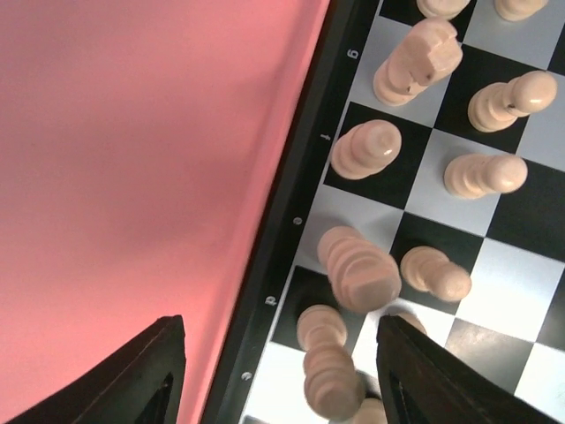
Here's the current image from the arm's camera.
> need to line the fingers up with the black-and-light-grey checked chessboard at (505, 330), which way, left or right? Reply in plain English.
That's right.
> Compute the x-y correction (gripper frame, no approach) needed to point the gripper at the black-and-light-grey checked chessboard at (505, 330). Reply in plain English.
Go 84 mm right and 22 mm down.
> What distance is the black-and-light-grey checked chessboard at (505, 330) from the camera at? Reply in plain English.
Close to 128 mm.
